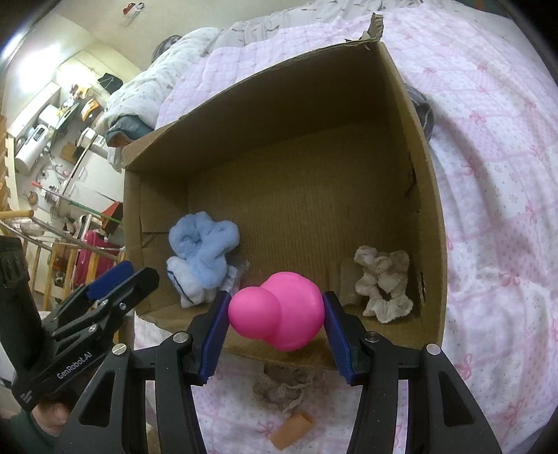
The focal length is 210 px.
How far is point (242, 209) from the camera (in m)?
0.242
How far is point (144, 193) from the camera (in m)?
0.226
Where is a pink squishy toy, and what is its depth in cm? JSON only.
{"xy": [279, 310], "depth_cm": 10.0}
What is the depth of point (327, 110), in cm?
15.4
